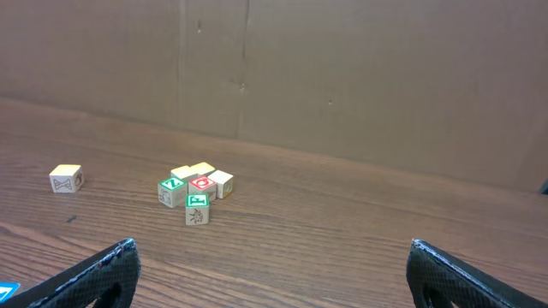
- does the point at (242, 146) sit closer to the lens than the point at (180, 160) does
Answer yes or no.
- No.
- How far off is the point at (455, 52) from whoever took this picture?
- 511 millimeters.
- In three-dimensional space, how far apart are the point at (207, 244) and the point at (96, 157)?
- 304 millimeters.
- I'd like the distance from the camera to the point at (95, 149).
- 532 millimeters.
- Give me the depth of the point at (96, 157).
- 502 millimeters.
- How far is the point at (207, 244) from me, looking through this camera?
- 346 millimeters.
- depth of the point at (128, 33)
- 611 millimeters.
- What distance separates the point at (95, 149) from the point at (455, 52)?
- 705 millimeters.
